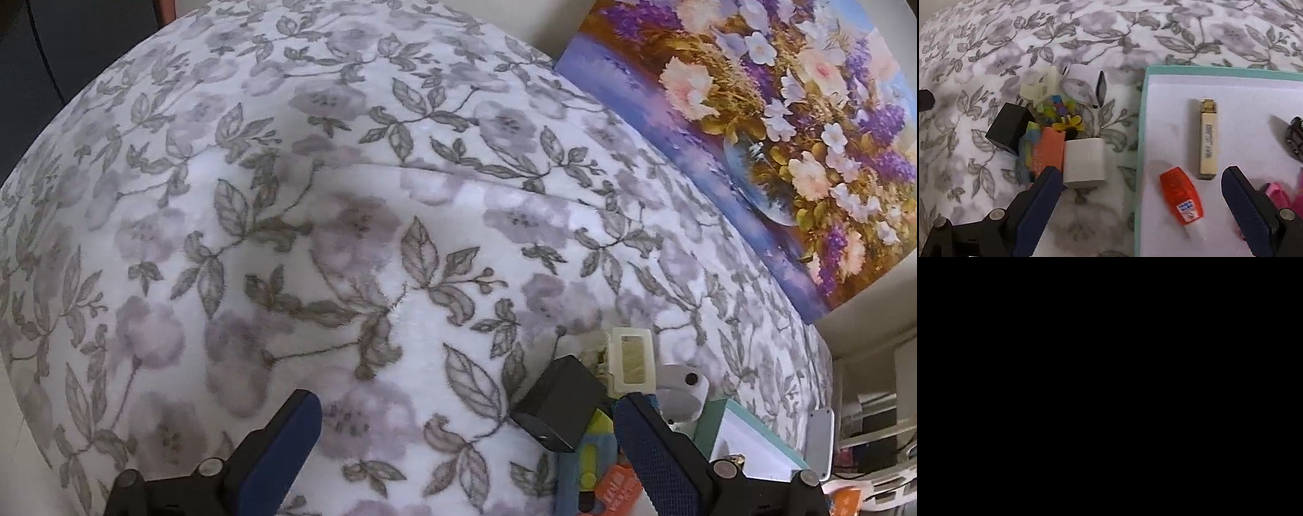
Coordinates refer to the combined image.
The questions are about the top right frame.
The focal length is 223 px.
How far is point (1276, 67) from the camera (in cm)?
27.4
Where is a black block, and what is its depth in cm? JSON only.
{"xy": [1009, 127], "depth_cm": 21.2}
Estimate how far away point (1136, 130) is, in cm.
23.6
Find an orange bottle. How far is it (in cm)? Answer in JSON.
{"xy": [1181, 195], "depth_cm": 17.7}
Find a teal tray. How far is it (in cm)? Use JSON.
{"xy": [1141, 135], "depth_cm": 20.3}
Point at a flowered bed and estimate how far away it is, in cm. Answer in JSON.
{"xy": [1105, 29], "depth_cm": 31.4}
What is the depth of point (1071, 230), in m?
0.183
